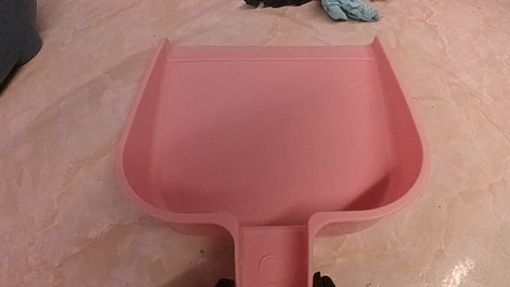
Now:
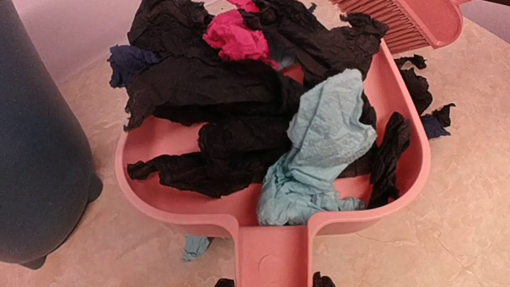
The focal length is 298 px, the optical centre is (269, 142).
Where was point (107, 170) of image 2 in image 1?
[50, 31]
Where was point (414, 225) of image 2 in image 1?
[447, 86]
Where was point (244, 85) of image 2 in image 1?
out of view
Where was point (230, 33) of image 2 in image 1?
out of view
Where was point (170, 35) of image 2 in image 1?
out of view
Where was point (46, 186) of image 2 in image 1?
out of view
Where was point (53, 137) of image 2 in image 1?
out of view
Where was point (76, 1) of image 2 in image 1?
out of view
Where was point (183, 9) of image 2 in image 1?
moved
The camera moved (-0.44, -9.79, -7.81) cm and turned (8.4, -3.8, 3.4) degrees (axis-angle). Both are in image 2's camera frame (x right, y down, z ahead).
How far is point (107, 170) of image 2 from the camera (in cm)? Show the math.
Same point in image 1: (50, 31)
Lens distortion: too large to triangulate
Estimated depth ≈ 32.9 cm
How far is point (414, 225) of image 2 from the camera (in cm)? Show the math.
Same point in image 1: (447, 86)
Lens distortion: too large to triangulate
Estimated depth ≈ 25.0 cm
